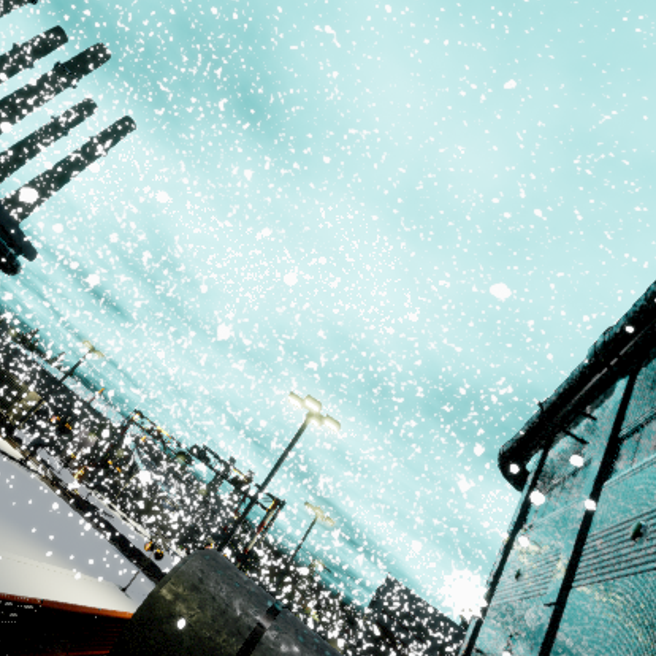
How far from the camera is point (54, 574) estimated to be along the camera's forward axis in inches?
710

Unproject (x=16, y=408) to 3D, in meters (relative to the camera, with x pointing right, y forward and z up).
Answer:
(-27.18, 44.07, -6.62)

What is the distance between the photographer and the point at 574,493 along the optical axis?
1791 cm

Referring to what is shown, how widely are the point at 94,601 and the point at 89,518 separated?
2361cm

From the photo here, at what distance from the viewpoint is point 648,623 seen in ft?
32.3

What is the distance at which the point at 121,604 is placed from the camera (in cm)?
2180

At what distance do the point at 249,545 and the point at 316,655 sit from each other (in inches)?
1337

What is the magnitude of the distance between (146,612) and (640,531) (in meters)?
9.77

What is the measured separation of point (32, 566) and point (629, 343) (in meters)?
18.9

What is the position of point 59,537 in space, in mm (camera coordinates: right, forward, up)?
(-13284, 25879, -10056)

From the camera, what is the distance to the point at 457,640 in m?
72.5

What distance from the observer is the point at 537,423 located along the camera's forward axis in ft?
64.3

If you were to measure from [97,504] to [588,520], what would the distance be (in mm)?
51950

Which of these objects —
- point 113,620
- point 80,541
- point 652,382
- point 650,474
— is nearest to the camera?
point 650,474

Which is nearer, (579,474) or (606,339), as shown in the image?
(606,339)

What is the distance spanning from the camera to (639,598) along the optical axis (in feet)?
34.6

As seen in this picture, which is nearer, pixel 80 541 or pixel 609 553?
pixel 609 553

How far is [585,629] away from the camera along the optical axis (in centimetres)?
1215

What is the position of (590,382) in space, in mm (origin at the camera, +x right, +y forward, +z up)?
(7767, 15879, -1465)

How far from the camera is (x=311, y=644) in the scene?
6.55 m

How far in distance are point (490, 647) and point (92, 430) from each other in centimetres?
7024

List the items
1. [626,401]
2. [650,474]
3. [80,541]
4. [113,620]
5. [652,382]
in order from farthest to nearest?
[80,541]
[626,401]
[652,382]
[113,620]
[650,474]

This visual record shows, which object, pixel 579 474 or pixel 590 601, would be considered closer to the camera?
pixel 590 601
